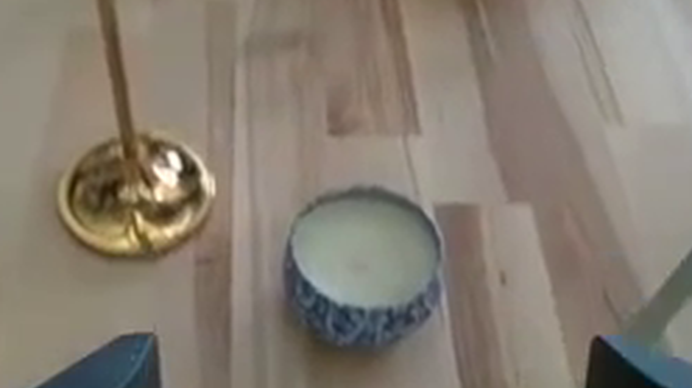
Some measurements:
What's the minimum gripper opening that fits around the round patterned cup near (364,241)? 5.7 centimeters
